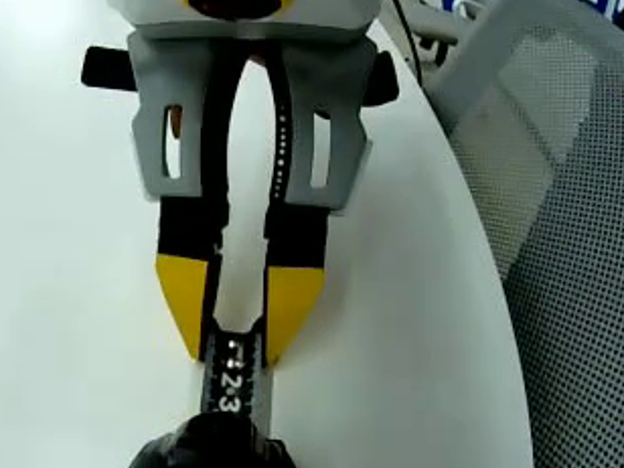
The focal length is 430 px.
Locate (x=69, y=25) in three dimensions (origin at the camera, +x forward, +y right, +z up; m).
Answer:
(0.484, -0.309, 0.314)

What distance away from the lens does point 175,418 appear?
0.162 m

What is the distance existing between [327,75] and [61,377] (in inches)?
6.76

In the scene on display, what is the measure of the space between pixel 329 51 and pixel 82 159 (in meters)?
0.209

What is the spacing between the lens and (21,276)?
19.8cm

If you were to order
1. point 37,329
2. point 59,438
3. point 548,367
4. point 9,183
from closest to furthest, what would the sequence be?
point 59,438
point 37,329
point 548,367
point 9,183

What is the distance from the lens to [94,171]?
0.861ft

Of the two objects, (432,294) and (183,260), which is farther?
(432,294)

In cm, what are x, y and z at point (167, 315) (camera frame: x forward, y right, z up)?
(19.5, -7.0, -3.8)

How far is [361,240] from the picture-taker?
24.6cm

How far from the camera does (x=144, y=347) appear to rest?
0.182 meters

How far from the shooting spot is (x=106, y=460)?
0.143 m

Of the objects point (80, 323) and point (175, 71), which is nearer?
point (175, 71)

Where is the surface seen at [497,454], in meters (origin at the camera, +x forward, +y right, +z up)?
(0.172, 0.095, -0.097)

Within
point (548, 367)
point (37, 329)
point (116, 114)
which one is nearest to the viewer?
point (37, 329)

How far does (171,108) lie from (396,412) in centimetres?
15.8

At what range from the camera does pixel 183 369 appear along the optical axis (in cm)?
17.8

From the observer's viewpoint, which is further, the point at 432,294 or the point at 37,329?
the point at 432,294

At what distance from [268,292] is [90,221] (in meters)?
0.135

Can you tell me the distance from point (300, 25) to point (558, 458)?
226mm

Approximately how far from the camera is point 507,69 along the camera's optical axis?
1.039 ft

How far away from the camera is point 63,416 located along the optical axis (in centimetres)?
15.2

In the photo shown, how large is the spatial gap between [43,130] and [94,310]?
0.197 meters
